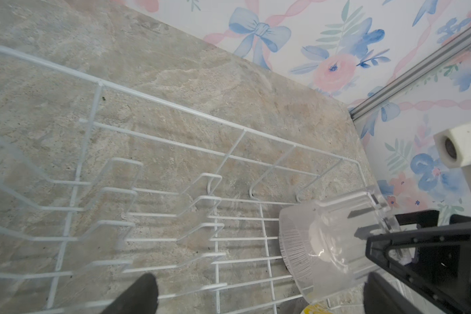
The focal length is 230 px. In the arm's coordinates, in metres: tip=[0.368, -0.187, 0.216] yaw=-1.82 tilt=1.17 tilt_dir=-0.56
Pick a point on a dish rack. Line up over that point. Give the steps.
Dish rack: pixel (146, 201)
Spot straight below the gripper: (141, 308)
Gap right in the image ≈ -0.023 m, after correcting for the viewing angle (in raw pixels, the point is right of the landing spot)
Gap up in the image ≈ 0.102 m
Image right, in the arm's axes = (cos(yaw), sin(yaw)) = (cos(-1.82), sin(-1.82)) = (-0.247, -0.969)
Image up, in the arm's axes = (-sin(yaw), cos(yaw)) = (0.969, -0.247)
Move = gap right · image right + gap up · image up = -0.023 · (-0.247, -0.969) + 0.102 · (0.969, -0.247) = (0.105, -0.003) m
Target = tip + move = (0.368, -0.187) + (0.105, -0.003) = (0.473, -0.190) m
Distance to move = √(0.105² + (-0.003)²) = 0.105 m
Already lined up (within 0.02 m)? 0.105 ≥ 0.02, so no
